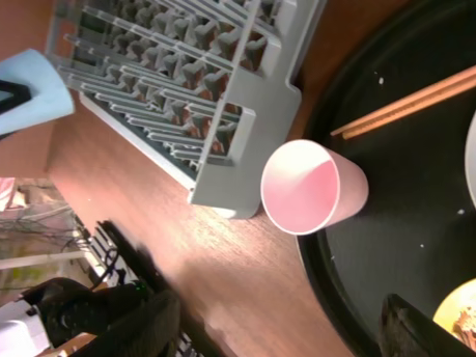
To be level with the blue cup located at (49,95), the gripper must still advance 298mm.
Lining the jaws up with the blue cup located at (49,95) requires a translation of 250mm to the left and 9mm up.
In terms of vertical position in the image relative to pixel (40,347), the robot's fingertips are further up.
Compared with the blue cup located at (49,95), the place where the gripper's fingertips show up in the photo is lower.
